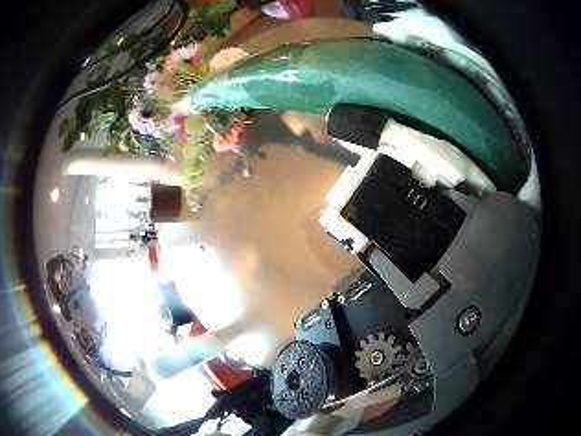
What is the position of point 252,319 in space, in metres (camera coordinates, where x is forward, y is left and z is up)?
(0.170, 0.054, -0.148)

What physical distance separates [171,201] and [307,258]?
40.4 cm

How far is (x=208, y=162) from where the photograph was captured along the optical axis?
22.4 cm

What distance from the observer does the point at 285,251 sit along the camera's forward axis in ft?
0.462

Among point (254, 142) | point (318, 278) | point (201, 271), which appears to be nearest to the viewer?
point (318, 278)

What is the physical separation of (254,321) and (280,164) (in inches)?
8.37

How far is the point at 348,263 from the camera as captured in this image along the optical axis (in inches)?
4.30

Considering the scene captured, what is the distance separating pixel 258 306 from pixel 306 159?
0.188 meters

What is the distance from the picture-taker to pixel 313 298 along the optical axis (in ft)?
0.410

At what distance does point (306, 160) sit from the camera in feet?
0.421

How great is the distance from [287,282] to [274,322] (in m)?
0.068

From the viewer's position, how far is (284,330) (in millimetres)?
143

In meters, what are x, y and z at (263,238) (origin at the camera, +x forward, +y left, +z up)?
(0.156, 0.030, -0.023)

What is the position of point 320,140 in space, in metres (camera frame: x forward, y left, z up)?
(0.120, -0.029, 0.073)

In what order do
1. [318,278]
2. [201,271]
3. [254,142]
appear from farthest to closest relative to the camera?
1. [201,271]
2. [254,142]
3. [318,278]

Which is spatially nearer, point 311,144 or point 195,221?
point 311,144

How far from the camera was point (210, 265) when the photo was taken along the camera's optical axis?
0.223 metres

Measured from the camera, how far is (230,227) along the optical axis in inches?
7.37

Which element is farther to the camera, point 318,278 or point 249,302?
point 249,302

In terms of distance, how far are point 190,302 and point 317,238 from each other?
443 millimetres

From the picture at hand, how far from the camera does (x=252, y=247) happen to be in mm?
165

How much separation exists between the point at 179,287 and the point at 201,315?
174 millimetres
